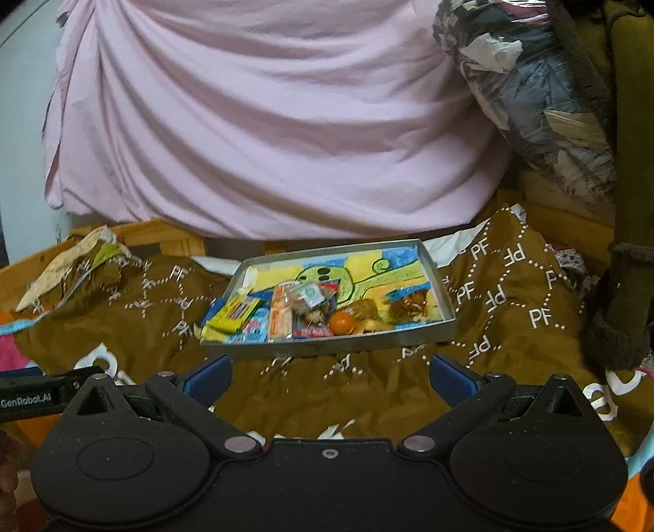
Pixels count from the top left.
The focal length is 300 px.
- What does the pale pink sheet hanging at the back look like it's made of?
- It looks like it's made of soft woven fabric.
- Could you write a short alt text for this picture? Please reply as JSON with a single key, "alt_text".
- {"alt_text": "A black gripper in front of a grey tray of packaged snacks and an orange fruit, set on a brown patterned cloth with a pink sheet behind."}
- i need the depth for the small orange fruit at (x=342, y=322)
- Approximately 388 mm.
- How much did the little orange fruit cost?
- Can't tell from the photo.
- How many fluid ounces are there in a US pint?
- There are 16 US fluid ounces in a US pint.
